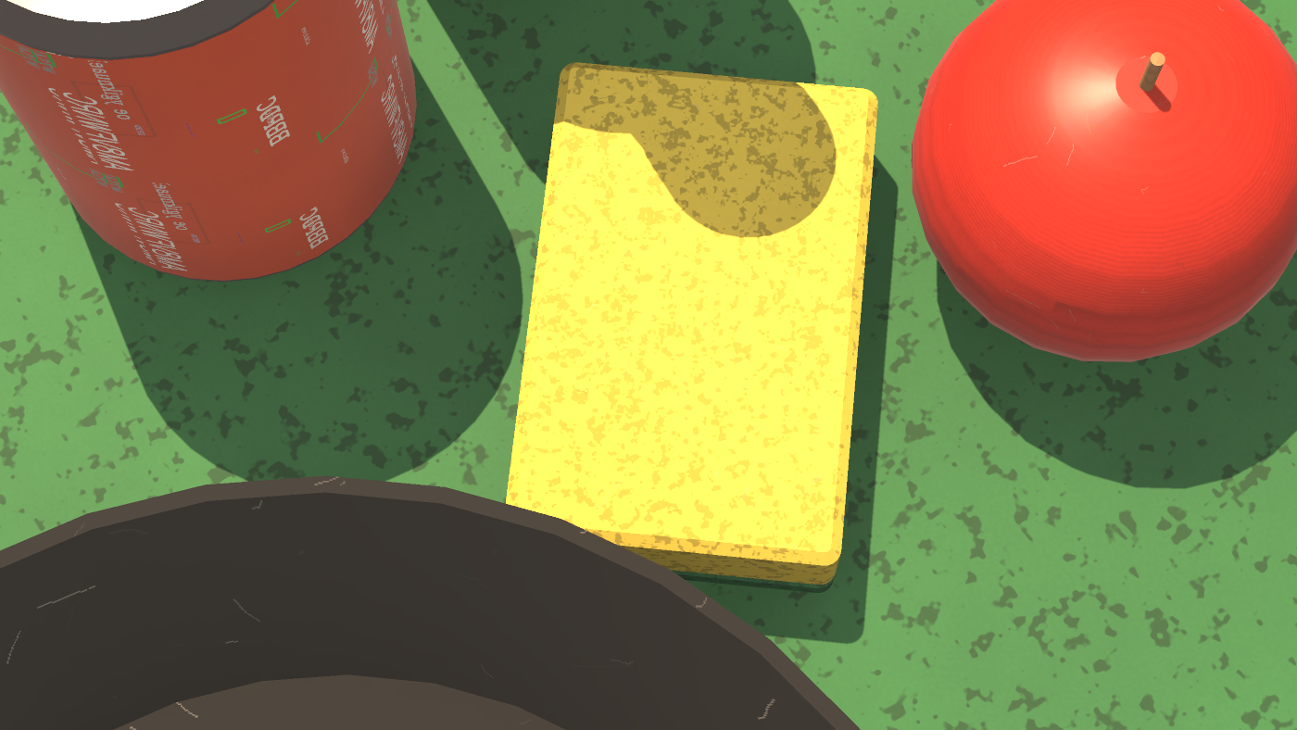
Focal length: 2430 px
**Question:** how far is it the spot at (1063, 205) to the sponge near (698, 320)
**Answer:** Approximately 2.9 inches

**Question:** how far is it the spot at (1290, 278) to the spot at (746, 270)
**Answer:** Approximately 4.4 inches

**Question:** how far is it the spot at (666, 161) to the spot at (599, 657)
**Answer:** Approximately 3.8 inches

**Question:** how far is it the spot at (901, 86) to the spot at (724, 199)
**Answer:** Approximately 2.2 inches

